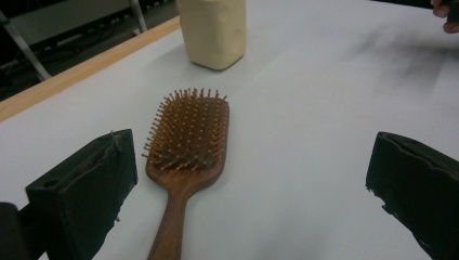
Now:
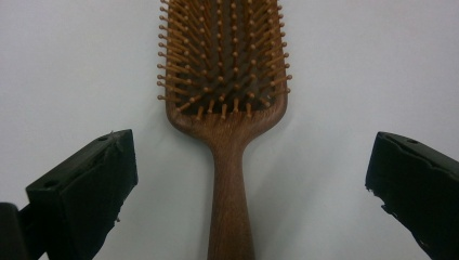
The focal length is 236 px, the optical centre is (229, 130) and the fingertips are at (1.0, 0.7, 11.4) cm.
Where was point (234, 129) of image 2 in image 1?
[185, 179]
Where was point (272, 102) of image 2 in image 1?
[212, 165]
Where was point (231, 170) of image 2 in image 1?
[177, 205]
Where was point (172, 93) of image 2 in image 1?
[152, 155]
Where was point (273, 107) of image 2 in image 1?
[213, 169]
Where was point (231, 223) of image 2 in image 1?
[167, 238]
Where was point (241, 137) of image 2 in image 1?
[189, 185]
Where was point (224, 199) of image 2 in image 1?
[167, 223]
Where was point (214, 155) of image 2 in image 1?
[169, 195]
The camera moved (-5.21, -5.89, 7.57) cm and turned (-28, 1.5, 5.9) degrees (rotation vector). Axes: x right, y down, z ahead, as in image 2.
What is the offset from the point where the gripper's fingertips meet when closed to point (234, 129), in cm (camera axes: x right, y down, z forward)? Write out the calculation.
Same point in image 1: (185, 179)
Lens distortion: small
With the camera's turn undone = (185, 179) rotated by (28, -1.5, -5.9) degrees = (177, 66)
Disparity in y = 66 - 129 = -63 px
Pixels from centre = 66 - 130 = -64 px
Depth = (focal length * move down - pixels from centre * move ahead) / disparity = (236 * (-5.89) - (-64) * 7.57) / (-63) = (-1390.04 - (-484.48)) / (-63) = -905.56 / (-63) = 14.4 cm
Right of the camera = (x - centre x) * depth / focal length = (234 - 229) * 14.4 / 236 = 0.3 cm
Down from the camera = (y - centre y) * depth / focal length = (129 - 130) * 14.4 / 236 = -0.1 cm
Offset = (right, down, depth) - fingertips = (0.3, -0.1, 14.4) - (1.0, 0.7, 11.4) = (-0.7, -0.8, 3.0) cm
Would closing now pinch that exact spot? no
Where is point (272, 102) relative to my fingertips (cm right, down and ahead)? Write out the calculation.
Same point in image 1: (212, 165)
Lens distortion: small
With the camera's turn undone = (212, 165) rotated by (28, -1.5, -5.9) degrees = (202, 48)
Disparity in x = 202 - 272 = -70 px
Pixels from centre = 202 - 229 = -27 px
Depth = (focal length * move right - pixels from centre * move ahead) / disparity = (236 * (-5.21) - (-27) * 7.57) / (-70) = (-1229.56 - (-204.39)) / (-70) = -1025.17 / (-70) = 14.6 cm
Right of the camera = (x - centre x) * depth / focal length = (272 - 229) * 14.6 / 236 = 2.7 cm
Down from the camera = (y - centre y) * depth / focal length = (102 - 130) * 14.6 / 236 = -1.7 cm
Offset = (right, down, depth) - fingertips = (2.7, -1.7, 14.6) - (1.0, 0.7, 11.4) = (1.7, -2.4, 3.2) cm
Would closing now pinch that exact spot? no
